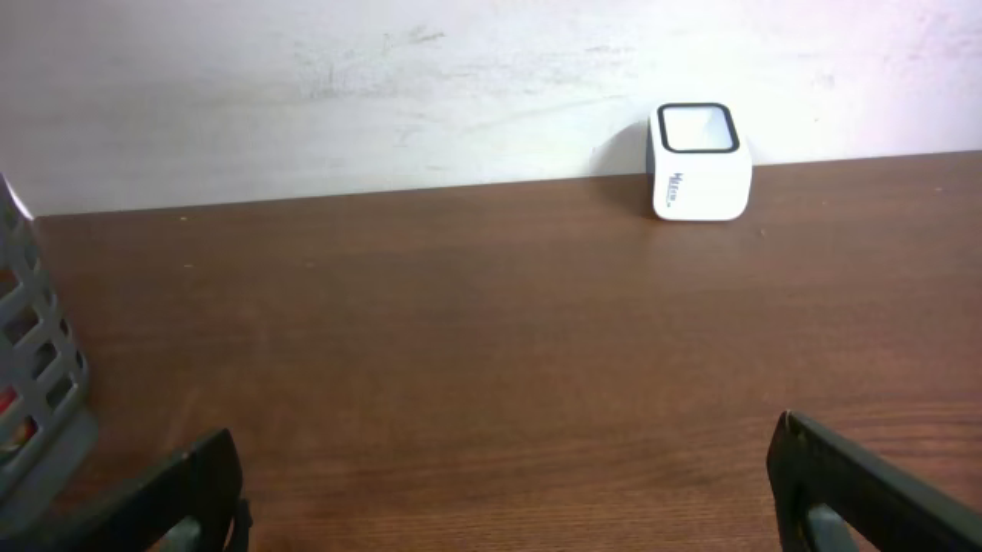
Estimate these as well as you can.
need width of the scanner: That'd be about 4 inches.
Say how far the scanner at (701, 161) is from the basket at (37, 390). Just about 20 inches.
